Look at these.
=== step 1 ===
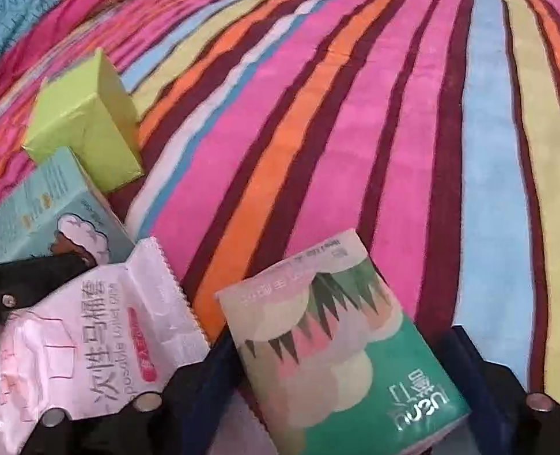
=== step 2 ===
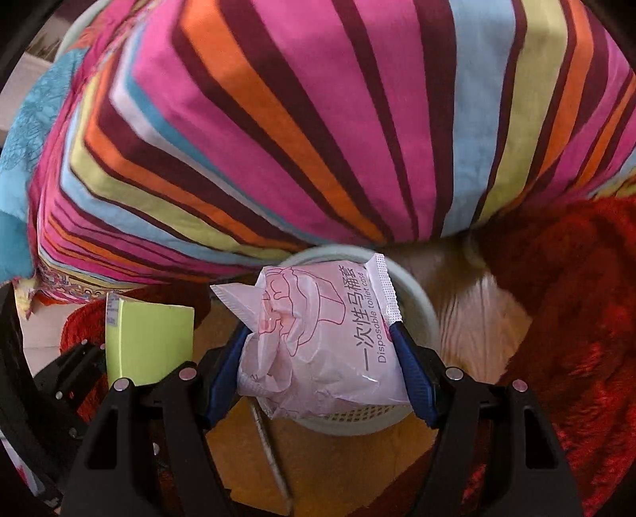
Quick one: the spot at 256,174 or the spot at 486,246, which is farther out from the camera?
the spot at 486,246

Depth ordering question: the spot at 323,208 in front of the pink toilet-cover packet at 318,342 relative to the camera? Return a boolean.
false

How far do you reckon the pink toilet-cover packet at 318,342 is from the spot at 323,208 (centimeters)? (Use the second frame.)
10.5 cm

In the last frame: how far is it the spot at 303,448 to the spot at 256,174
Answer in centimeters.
64.0 cm

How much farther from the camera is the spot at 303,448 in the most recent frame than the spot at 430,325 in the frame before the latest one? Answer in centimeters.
39.3 cm

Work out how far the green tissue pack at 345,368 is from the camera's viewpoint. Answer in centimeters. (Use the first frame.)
8.7 cm

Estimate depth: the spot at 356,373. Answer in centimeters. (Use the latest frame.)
8.9 cm

